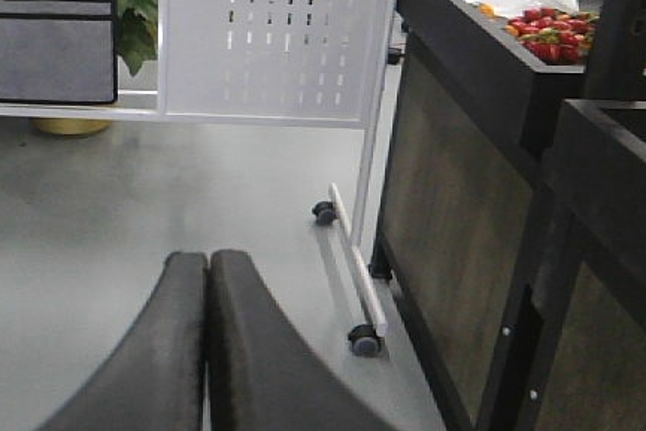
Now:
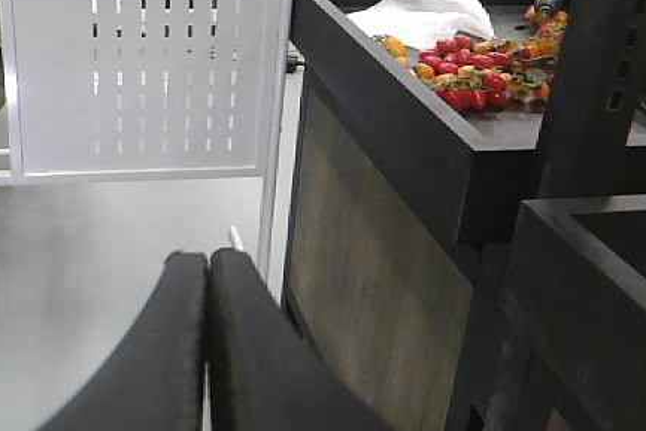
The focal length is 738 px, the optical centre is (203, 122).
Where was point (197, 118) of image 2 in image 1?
[312, 75]
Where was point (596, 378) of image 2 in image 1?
[602, 211]
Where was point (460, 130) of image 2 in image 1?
[526, 60]
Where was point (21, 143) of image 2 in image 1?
[166, 87]
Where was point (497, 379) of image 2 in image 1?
[545, 253]
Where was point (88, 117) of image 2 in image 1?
[222, 68]
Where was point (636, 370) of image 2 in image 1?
[626, 196]
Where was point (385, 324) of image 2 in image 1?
[463, 238]
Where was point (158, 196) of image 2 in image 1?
[267, 159]
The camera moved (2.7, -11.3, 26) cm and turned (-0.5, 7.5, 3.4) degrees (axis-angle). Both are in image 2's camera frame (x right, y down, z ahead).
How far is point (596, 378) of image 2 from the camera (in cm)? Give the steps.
In image 1: (602, 211)
Lens distortion: small
Without the rotation = (602, 211) rotated by (0.5, -7.5, -3.4) degrees = (489, 180)
Parallax in y = 180 - 378 = -198 px
Pixels from centre = 180 - 122 = 58 px
Depth = (focal length · move down - pixels from centre · move ahead) / parallax = (738 · (-11.3) - 58 · 26) / (-198) = (-8339.4 - 1508) / (-198) = -9847.4 / (-198) = 49.7 cm
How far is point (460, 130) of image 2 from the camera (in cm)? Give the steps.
In image 1: (526, 60)
Lens distortion: small
Without the rotation = (526, 60) rotated by (0.5, -7.5, -3.4) degrees = (413, 41)
Parallax in y = 41 - 130 = -89 px
Pixels from centre = 41 - 122 = -81 px
Depth = (focal length · move down - pixels from centre · move ahead) / parallax = (738 · (-11.3) - (-81) · 26) / (-89) = (-8339.4 - (-2106)) / (-89) = -6233.4 / (-89) = 70.0 cm
